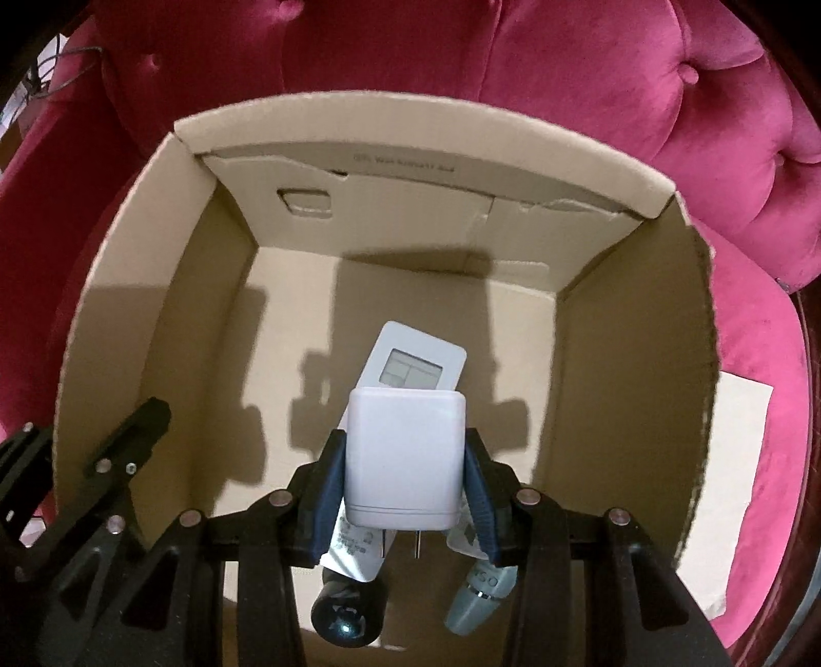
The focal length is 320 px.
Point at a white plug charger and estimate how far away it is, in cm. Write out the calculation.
Pixel: (406, 467)
Edges: (346, 456), (463, 462)
Span in pixels = √((463 − 346)² + (462 − 456)²) = 117 px
Real span ≈ 4.0 cm
Depth = focal length × real span ÷ span in pixels = 320 × 4.0 ÷ 117 = 10.9 cm
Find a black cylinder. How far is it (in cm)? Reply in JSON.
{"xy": [349, 616], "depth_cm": 11.1}
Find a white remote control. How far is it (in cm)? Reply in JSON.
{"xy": [418, 359], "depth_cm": 16.0}
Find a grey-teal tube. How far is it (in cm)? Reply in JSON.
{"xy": [477, 601], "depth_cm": 12.2}
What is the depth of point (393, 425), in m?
0.105
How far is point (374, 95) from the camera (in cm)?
7.8
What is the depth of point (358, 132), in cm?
9.4
